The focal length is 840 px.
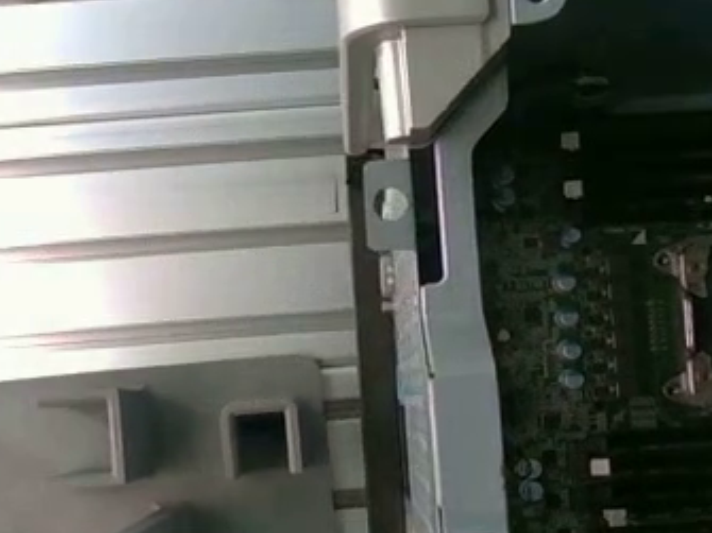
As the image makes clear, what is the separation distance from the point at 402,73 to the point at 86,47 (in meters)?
0.23

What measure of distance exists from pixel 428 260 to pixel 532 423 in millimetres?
154

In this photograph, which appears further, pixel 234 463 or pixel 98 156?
pixel 98 156

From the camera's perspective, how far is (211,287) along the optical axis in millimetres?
379

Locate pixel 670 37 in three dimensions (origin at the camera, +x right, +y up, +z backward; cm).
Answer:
(10.6, 7.6, -28.8)

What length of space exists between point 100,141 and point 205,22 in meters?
0.07

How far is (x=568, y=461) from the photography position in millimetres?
347

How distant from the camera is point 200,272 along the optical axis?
0.38 m

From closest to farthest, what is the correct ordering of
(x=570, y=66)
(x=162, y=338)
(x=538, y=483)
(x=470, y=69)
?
(x=470, y=69) < (x=570, y=66) < (x=538, y=483) < (x=162, y=338)

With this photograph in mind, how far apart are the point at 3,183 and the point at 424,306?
24.5cm

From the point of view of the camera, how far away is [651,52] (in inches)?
11.88

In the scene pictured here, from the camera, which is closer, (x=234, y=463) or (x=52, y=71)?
(x=234, y=463)

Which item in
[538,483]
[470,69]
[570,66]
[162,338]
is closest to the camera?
[470,69]

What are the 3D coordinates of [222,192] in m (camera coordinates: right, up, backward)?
(-0.060, 0.033, -0.385)

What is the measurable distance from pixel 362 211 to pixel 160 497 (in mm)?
152

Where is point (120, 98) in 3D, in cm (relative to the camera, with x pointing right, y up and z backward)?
(-10.6, 7.5, -39.2)

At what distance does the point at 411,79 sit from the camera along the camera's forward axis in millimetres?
219

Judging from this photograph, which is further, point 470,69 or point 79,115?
point 79,115

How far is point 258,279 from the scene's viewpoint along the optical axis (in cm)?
37.9

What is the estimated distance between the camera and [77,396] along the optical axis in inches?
12.92

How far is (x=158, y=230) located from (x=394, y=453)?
0.14 m

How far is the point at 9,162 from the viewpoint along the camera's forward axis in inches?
15.25

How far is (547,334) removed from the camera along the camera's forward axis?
356mm
